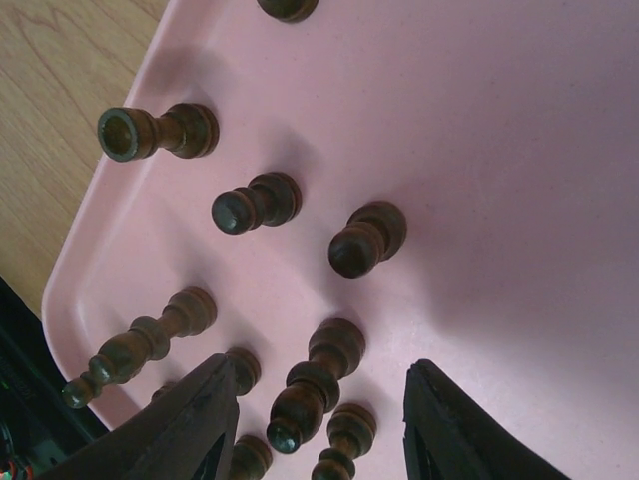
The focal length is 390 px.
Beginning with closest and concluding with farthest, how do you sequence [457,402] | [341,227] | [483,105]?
[457,402]
[483,105]
[341,227]

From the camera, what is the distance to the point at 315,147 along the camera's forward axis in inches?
4.30

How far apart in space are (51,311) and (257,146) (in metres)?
0.119

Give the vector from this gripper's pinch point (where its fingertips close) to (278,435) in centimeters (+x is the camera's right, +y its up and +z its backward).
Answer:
(-1.1, -1.1, 0.7)

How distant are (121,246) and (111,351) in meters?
0.053

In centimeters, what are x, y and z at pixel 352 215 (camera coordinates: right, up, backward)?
(0.9, 0.6, -10.6)

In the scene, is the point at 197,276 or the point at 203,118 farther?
the point at 197,276

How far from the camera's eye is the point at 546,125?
0.285 ft

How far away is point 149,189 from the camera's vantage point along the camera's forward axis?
5.37 inches

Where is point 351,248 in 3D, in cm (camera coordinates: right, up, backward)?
(0.7, -0.2, -8.6)

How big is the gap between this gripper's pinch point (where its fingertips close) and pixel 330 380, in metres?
0.006

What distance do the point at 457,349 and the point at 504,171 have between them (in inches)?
1.95

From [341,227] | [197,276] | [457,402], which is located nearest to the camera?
[457,402]

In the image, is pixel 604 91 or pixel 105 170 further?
pixel 105 170

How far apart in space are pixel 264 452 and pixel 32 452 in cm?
16.1

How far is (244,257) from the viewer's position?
12.9 cm

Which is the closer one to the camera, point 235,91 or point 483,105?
point 483,105

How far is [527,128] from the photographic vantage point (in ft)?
0.290

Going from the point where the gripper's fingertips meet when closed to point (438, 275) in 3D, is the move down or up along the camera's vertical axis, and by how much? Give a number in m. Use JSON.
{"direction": "up", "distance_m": 0.024}

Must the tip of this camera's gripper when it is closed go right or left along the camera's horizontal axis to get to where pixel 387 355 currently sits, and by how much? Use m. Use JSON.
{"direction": "right", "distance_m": 0.019}

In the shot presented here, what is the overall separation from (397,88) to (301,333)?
0.079 meters

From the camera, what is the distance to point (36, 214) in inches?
6.68

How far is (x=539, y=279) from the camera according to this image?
0.313 feet

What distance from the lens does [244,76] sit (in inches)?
4.41

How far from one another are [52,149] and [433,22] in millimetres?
149

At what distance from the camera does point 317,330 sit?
0.121m

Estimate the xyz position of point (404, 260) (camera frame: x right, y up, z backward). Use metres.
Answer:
(0.023, -0.006, -0.108)
